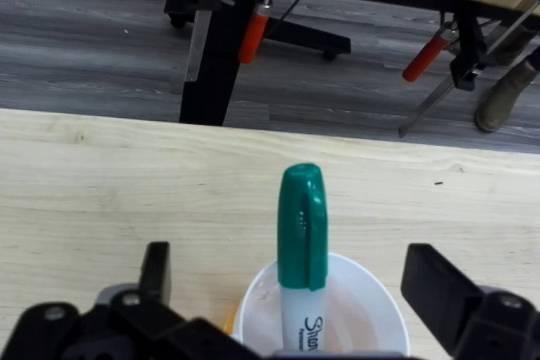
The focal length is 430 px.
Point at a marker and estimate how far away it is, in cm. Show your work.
Pixel: (303, 231)
Edges: (277, 257), (327, 257)
Size in pixels = 327 − 277 = 50 px
True size ≈ 2.0 cm
Depth = focal length × true size ÷ size in pixels = 430 × 2.0 ÷ 50 = 17.2 cm
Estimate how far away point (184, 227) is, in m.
0.28
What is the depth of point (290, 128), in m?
1.44
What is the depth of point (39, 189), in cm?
27.5
